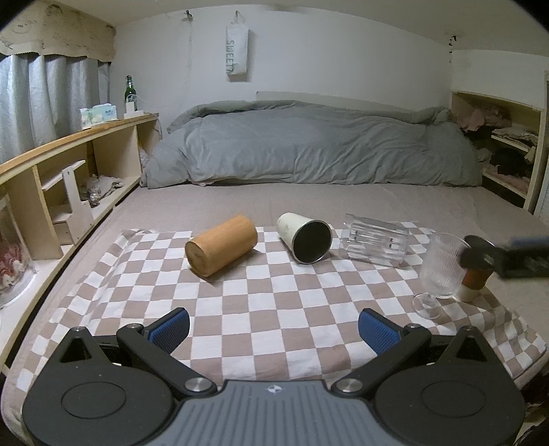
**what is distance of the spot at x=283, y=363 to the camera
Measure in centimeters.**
About 29.3 centimeters.

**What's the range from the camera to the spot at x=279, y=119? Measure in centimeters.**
About 114.9 centimeters.

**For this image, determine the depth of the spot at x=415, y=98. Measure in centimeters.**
About 130.1 centimeters.

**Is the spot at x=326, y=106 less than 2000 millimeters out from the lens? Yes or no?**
Yes.

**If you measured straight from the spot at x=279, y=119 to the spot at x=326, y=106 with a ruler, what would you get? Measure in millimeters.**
About 322 millimeters.

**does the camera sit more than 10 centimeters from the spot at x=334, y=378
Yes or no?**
Yes.

